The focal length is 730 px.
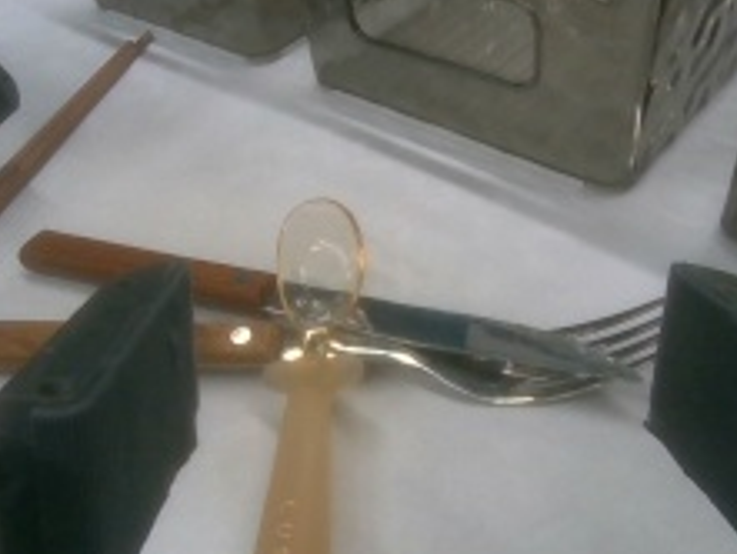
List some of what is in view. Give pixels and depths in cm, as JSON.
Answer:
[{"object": "fork", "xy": [521, 388], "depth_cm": 19.6}, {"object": "pale plastic spoon", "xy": [298, 492], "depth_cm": 16.4}, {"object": "knife", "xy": [108, 258], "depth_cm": 24.2}]

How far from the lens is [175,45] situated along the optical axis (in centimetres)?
36.8

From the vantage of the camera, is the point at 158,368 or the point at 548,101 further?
the point at 548,101

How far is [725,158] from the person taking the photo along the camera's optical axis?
0.254 metres

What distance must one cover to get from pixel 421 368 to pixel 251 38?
0.203 metres

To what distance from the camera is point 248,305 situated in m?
0.222

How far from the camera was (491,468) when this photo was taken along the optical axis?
0.184 meters

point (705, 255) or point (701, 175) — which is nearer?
point (705, 255)

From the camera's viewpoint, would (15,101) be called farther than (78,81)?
No

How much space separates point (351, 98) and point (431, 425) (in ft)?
0.550

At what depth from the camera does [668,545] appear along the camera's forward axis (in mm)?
165

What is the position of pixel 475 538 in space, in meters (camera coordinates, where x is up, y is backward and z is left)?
(-0.061, -0.172, -0.025)

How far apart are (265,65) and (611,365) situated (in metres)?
0.226

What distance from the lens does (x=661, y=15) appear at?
20.3cm

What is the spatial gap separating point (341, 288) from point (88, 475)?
0.143 metres

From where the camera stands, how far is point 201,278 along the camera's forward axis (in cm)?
22.8

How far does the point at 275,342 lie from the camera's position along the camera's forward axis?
8.29 inches

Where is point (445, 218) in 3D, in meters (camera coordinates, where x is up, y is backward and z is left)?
(0.020, -0.252, -0.026)
